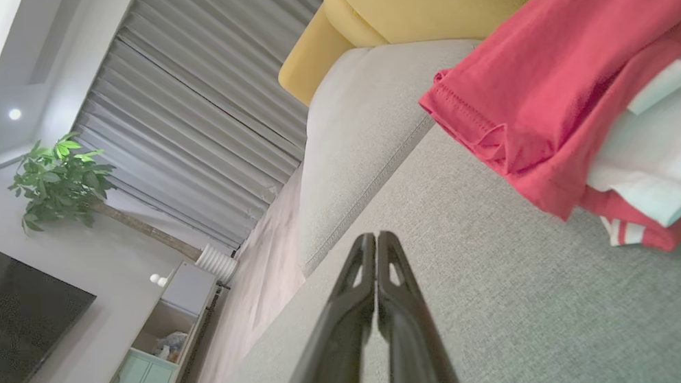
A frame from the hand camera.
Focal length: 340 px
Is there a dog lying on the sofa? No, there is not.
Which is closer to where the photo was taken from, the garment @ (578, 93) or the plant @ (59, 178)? garment
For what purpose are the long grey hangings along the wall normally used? They are curtains, which are normally used to block light and provide privacy.
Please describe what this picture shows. The picture shows a tilted view of a living room from just above a grey sofa, with red and white folded fabric on the seat, a dark gripper in the foreground, and a leafy plant, grey curtains and a dark screen in the background.
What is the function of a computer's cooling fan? It moves air through the computer to carry heat away from its components.
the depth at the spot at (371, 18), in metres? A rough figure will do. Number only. 1.3
